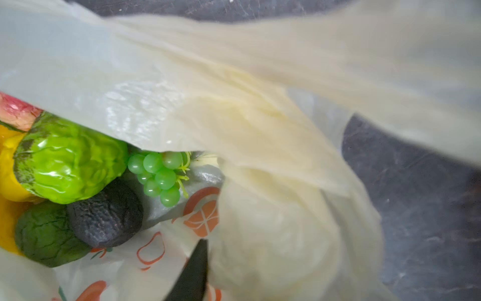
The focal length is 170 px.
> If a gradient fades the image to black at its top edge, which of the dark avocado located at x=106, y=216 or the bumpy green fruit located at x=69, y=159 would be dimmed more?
The bumpy green fruit.
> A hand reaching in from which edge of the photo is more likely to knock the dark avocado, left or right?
Left.
